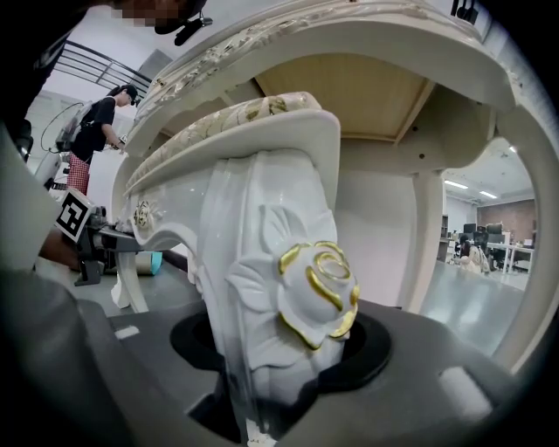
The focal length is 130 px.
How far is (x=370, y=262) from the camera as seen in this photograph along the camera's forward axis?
360 mm

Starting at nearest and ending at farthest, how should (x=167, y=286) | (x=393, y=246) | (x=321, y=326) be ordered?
(x=321, y=326)
(x=393, y=246)
(x=167, y=286)

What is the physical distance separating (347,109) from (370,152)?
0.18 metres

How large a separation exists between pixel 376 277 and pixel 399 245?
12.5cm

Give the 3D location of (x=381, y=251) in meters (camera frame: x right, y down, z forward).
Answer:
(0.315, 0.084, 0.347)

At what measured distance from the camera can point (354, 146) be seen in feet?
1.15

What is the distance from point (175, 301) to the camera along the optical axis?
0.43 m

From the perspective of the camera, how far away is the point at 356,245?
0.38 metres

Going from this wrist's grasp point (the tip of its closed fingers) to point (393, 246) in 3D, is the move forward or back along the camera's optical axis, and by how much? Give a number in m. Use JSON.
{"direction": "forward", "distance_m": 0.225}

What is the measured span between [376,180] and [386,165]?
0.06 m

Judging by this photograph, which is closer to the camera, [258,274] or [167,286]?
[258,274]

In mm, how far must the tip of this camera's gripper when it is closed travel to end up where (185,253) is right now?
828

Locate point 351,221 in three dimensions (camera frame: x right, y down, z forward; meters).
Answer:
(0.221, -0.011, 0.377)

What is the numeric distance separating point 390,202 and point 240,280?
1.492 feet

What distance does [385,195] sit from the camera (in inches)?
13.06

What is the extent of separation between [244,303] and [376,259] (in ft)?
1.45

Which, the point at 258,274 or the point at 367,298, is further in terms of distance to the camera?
the point at 367,298

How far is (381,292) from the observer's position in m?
0.35

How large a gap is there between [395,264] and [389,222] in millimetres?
137

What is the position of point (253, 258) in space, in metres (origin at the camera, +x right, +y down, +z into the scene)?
(-0.012, 0.016, 0.061)

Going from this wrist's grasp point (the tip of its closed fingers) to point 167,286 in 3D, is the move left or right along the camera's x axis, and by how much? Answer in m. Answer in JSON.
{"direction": "left", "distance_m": 0.576}

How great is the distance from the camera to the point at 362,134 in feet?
0.94

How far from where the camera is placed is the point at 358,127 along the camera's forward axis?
26.6cm

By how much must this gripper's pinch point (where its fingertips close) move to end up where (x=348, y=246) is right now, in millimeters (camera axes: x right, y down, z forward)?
(222, 16, 279)

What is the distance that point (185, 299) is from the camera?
1.510 ft

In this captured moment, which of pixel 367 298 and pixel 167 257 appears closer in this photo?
pixel 367 298

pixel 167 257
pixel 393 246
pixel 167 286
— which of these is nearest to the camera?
pixel 393 246
